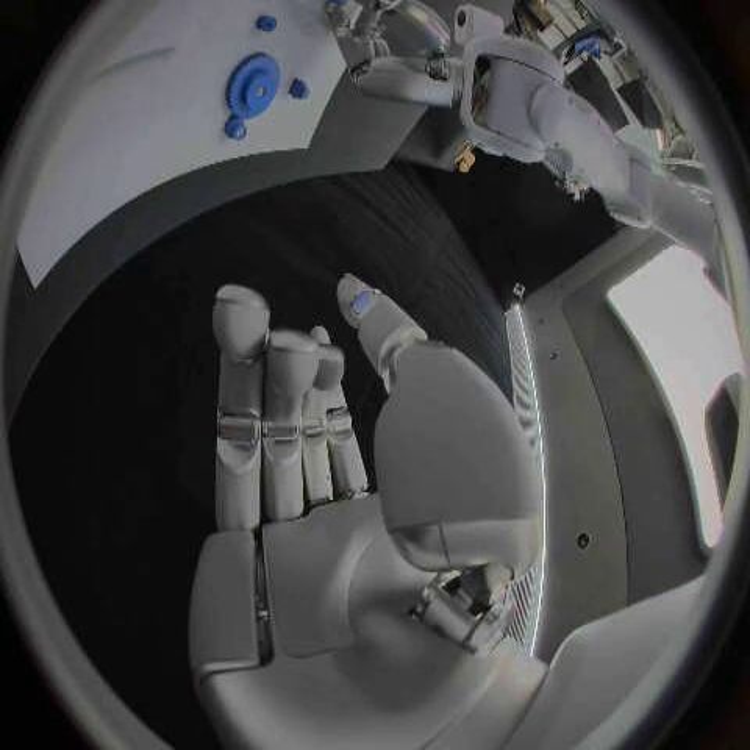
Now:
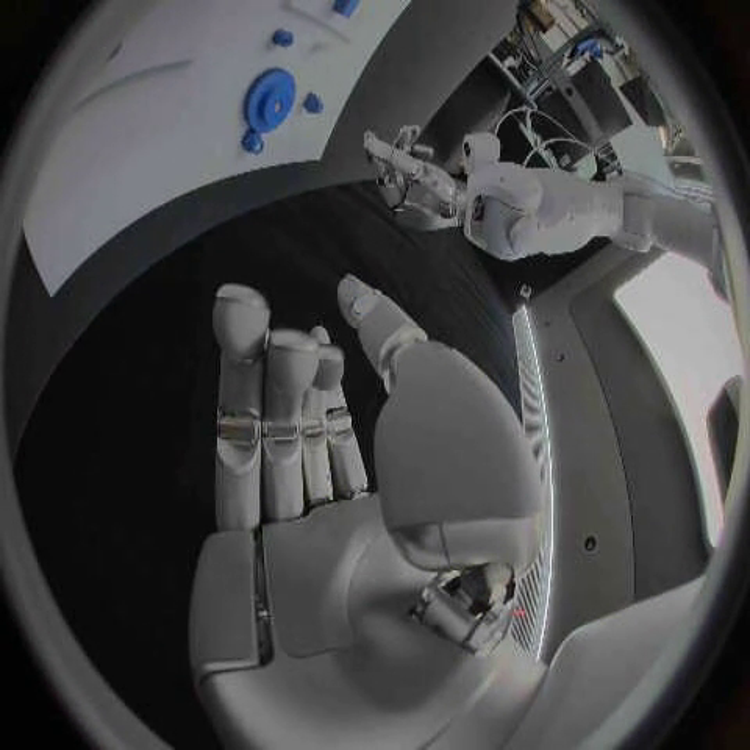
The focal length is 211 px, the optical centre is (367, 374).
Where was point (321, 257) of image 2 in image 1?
[311, 251]
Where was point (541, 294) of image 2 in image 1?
[534, 293]
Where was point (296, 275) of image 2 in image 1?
[285, 270]
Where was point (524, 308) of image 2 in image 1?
[517, 306]
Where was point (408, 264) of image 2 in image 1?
[400, 260]
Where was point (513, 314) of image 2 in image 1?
[506, 312]
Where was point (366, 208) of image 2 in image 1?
[358, 203]
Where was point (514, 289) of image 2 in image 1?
[508, 288]
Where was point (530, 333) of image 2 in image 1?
[523, 330]
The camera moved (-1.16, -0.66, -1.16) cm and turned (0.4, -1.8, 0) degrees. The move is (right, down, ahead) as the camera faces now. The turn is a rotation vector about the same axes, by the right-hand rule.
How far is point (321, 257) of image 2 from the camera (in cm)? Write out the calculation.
Match in image 1: (311, 251)
Lens distortion: too large to triangulate
Depth by eye ≈ 86.1 cm
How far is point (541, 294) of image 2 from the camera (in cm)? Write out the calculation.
Match in image 1: (534, 293)
Lens distortion: too large to triangulate
Depth by eye ≈ 224.4 cm
